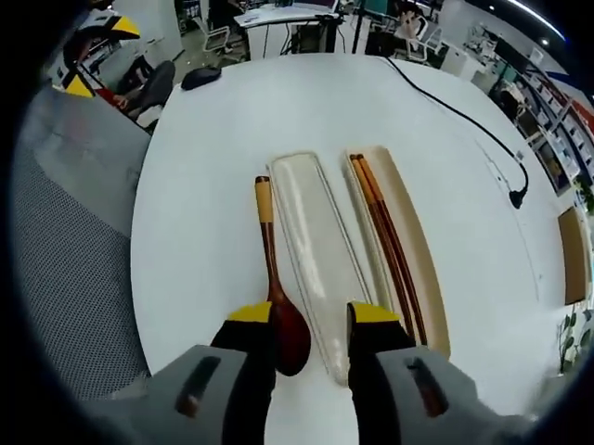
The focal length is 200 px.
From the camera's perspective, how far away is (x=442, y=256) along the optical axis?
0.172 meters

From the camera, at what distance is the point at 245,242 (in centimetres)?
17.3

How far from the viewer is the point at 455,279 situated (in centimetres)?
16.1

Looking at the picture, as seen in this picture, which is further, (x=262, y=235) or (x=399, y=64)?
(x=399, y=64)

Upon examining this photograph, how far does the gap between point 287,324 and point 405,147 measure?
25.6cm

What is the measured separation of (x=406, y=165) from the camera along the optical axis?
0.223m

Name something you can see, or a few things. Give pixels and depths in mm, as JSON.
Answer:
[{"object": "white table", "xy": [204, 167], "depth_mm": 210}, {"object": "dark brown wooden spoon", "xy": [275, 287], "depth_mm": 152}, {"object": "pale cutlery case", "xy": [320, 250], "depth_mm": 171}]

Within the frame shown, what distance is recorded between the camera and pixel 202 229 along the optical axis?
0.176 m

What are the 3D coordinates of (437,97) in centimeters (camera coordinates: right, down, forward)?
(32.3, -29.5, 33.7)

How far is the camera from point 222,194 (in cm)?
19.4

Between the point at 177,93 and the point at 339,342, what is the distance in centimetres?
53.7

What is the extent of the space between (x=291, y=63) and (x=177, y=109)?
0.273 metres

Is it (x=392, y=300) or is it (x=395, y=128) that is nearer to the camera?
(x=392, y=300)

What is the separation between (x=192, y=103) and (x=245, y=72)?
14.0cm

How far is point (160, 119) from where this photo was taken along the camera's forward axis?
0.882ft

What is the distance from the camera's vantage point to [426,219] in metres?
0.190

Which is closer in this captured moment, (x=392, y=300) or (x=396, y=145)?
(x=392, y=300)

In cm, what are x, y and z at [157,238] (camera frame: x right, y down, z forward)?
(-16.3, 2.4, 16.9)
